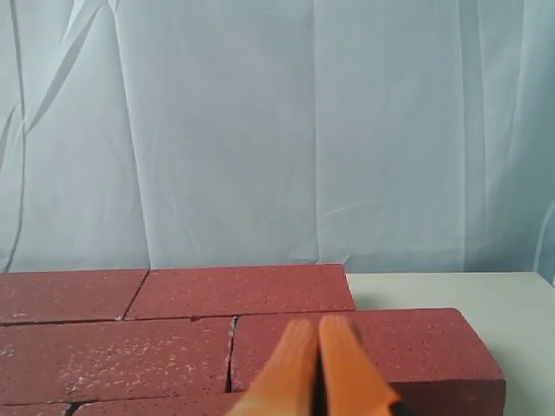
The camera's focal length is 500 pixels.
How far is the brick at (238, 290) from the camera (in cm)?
56.0
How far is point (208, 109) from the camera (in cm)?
67.2
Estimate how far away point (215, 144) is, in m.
0.69
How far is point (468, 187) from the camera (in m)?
0.73
